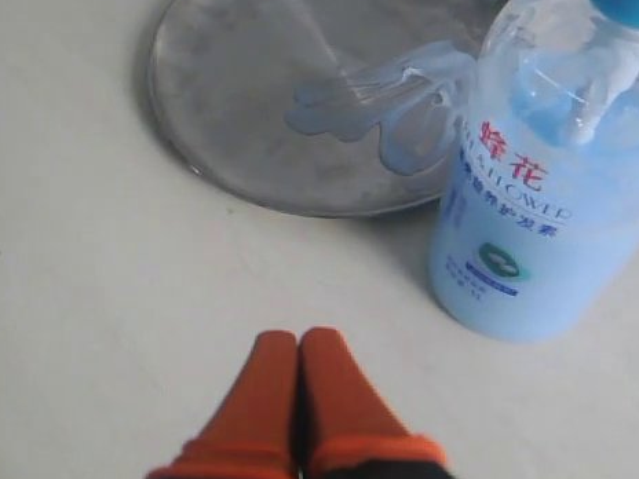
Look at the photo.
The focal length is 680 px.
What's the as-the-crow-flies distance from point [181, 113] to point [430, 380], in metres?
0.230 meters.
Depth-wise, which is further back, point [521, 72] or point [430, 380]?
Point [430, 380].
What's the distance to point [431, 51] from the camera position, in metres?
0.467 meters.
